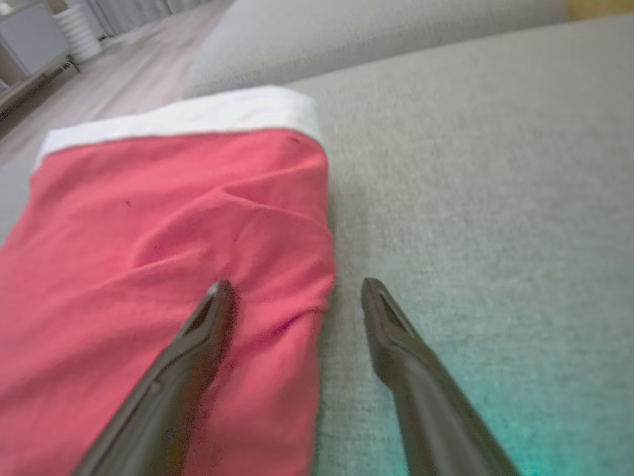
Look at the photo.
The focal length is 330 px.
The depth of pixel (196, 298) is 0.100 meters.
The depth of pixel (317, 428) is 0.092 meters.
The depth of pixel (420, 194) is 0.146 meters.
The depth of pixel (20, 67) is 1.995 meters.
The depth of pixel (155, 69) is 1.912 meters.
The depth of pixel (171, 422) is 0.063 meters.
